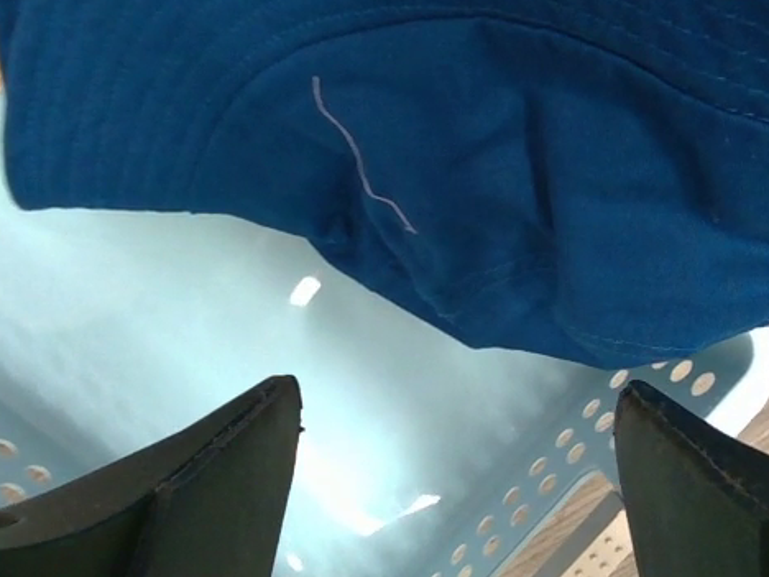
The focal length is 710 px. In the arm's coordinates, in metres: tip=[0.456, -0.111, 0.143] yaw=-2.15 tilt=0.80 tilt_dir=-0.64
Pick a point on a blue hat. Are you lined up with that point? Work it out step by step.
Blue hat: pixel (518, 119)
Spot straight below the gripper: (437, 330)
Gap right in the picture ~ 0.015 m
Gap up in the picture ~ 0.059 m
Picture right, in the arm's axes = (cos(yaw), sin(yaw)) = (cos(-2.15), sin(-2.15)) = (-0.547, -0.837)
Picture up, in the arm's axes = (-sin(yaw), cos(yaw)) = (0.837, -0.547)
Move = gap right * picture right + gap up * picture up = 0.015 * (-0.547, -0.837) + 0.059 * (0.837, -0.547) = (0.041, -0.045) m
Target = tip + move = (0.456, -0.111) + (0.041, -0.045) = (0.497, -0.156) m
Length of the move = sqrt(0.041**2 + (-0.045)**2) = 0.061 m
Lined up (within 0.02 m)? 0.061 >= 0.02, so no
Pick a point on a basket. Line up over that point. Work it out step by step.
Basket: pixel (25, 334)
Spot straight below the gripper: (437, 330)
Gap right in the picture ~ -0.155 m
Gap up in the picture ~ -0.001 m
Picture right, in the arm's axes = (cos(yaw), sin(yaw)) = (cos(-2.15), sin(-2.15)) = (-0.547, -0.837)
Picture up, in the arm's axes = (-sin(yaw), cos(yaw)) = (0.837, -0.547)
Move = gap right * picture right + gap up * picture up = -0.155 * (-0.547, -0.837) + (-0.001) * (0.837, -0.547) = (0.084, 0.130) m
Target = tip + move = (0.456, -0.111) + (0.084, 0.130) = (0.540, 0.019) m
Length of the move = sqrt(0.084**2 + 0.130**2) = 0.155 m
Lined up to begin with (within 0.02 m)? 0.155 >= 0.02, so no
